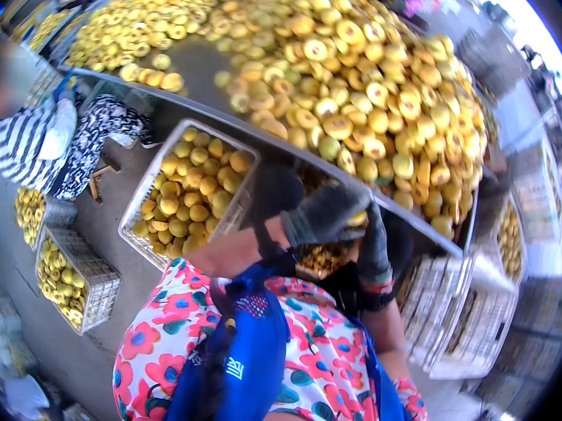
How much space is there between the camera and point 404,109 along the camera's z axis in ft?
1.596

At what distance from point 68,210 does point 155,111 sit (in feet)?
2.680

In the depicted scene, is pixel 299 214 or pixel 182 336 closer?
pixel 182 336

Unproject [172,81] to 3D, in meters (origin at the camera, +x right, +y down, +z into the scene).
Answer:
(-0.335, -0.407, 0.530)

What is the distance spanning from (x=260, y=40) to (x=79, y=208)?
1348 millimetres

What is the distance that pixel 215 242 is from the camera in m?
0.343

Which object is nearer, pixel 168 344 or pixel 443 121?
pixel 168 344

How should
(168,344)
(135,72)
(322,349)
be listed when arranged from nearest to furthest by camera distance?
(168,344) < (322,349) < (135,72)

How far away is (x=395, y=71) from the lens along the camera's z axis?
18.21 inches

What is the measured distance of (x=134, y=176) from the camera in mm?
973

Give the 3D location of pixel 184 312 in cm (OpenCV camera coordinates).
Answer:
(-11.3, 12.3, 22.0)

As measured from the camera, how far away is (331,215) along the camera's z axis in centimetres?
32.6

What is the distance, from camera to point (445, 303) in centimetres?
43.6

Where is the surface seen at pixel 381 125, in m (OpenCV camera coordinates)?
(0.291, -0.241, 0.541)

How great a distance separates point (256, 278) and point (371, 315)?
23.5cm

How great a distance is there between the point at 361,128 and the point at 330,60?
0.820ft

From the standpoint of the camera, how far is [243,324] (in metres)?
0.234

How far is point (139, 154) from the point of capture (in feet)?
3.162

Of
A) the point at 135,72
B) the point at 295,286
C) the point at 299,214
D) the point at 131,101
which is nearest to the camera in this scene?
the point at 299,214

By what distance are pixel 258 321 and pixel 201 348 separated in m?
0.091

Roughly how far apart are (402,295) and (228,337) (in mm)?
719

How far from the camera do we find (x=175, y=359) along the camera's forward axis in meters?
0.141

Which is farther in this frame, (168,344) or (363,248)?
(363,248)
